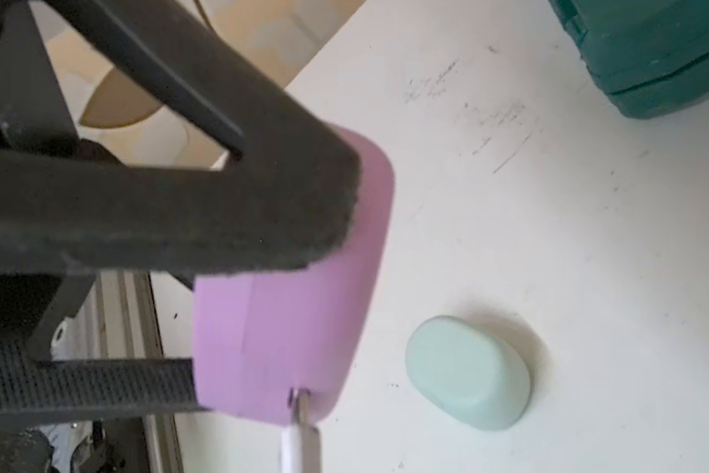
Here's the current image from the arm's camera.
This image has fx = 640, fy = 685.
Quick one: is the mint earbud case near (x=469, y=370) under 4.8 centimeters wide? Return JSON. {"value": true}
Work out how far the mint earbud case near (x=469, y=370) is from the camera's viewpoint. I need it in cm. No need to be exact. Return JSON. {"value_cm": 28}
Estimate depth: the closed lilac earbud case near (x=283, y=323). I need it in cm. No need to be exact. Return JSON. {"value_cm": 10}
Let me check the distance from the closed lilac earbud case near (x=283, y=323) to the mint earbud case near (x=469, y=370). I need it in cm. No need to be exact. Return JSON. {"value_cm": 21}
